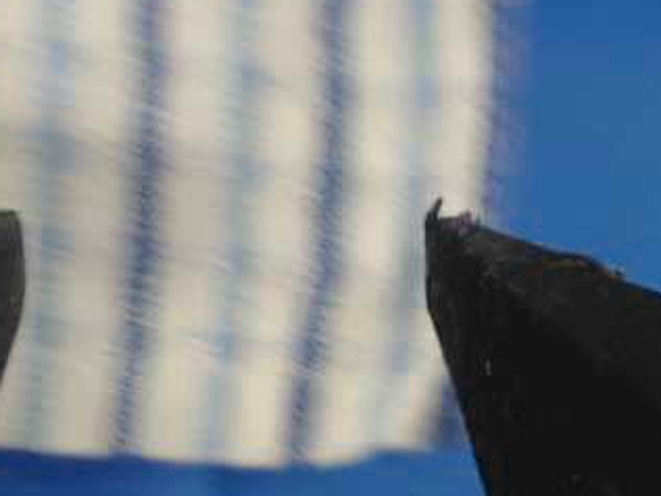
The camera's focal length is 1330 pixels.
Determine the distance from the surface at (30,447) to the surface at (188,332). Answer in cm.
Around 3.0 centimeters, point to point.
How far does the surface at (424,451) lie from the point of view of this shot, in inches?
Around 9.0 inches.
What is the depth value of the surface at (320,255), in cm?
Approximately 21.1 centimeters.
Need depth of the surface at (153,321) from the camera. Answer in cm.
About 20.2 centimeters.
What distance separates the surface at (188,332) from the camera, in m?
Close to 0.205 meters.
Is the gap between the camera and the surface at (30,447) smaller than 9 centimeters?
No.
